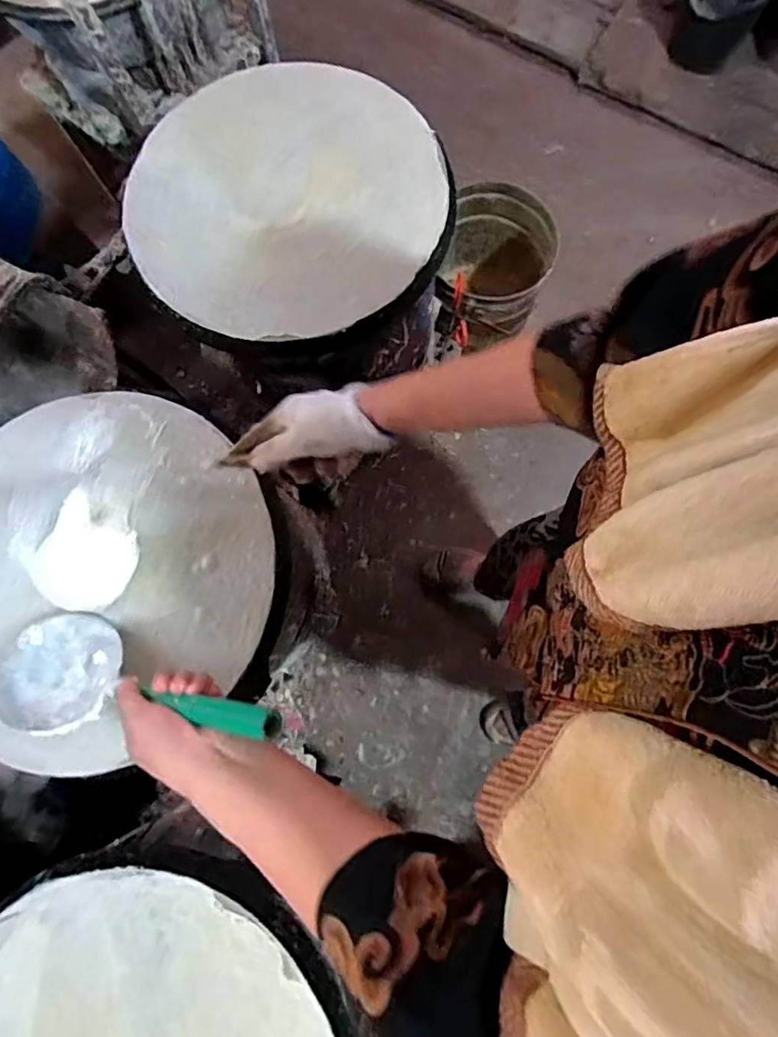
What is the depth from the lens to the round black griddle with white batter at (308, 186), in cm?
70.1
